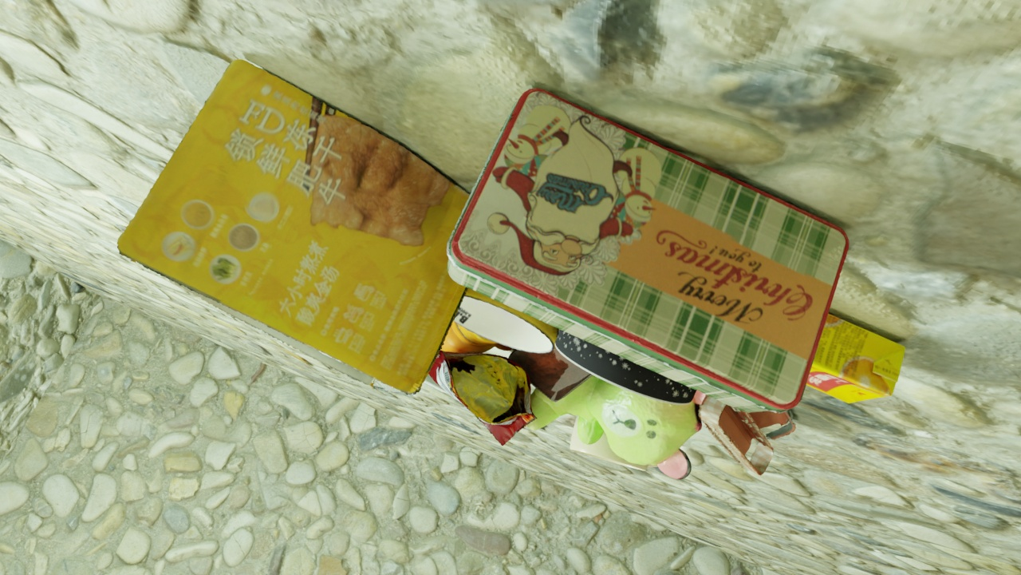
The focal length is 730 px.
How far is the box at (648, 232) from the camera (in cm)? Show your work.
Edges: (480, 178), (822, 331)
True size ≈ 20.9 cm
Size in pixels = √((822 − 480)² + (331 − 178)²) = 375 px
Depth = focal length × true size ÷ size in pixels = 730 × 20.9 ÷ 375 = 40.7 cm
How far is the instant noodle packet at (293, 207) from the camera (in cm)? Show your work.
Edges: (171, 156), (460, 301)
True size ≈ 23.8 cm
Size in pixels = √((460 − 171)² + (301 − 156)²) = 323 px
Depth = focal length × true size ÷ size in pixels = 730 × 23.8 ÷ 323 = 53.8 cm
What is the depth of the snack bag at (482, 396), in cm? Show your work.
Edges: (440, 351), (523, 428)
True size ≈ 12.4 cm
Size in pixels = √((523 − 440)² + (428 − 351)²) = 113 px
Depth = focal length × true size ÷ size in pixels = 730 × 12.4 ÷ 113 = 80.1 cm
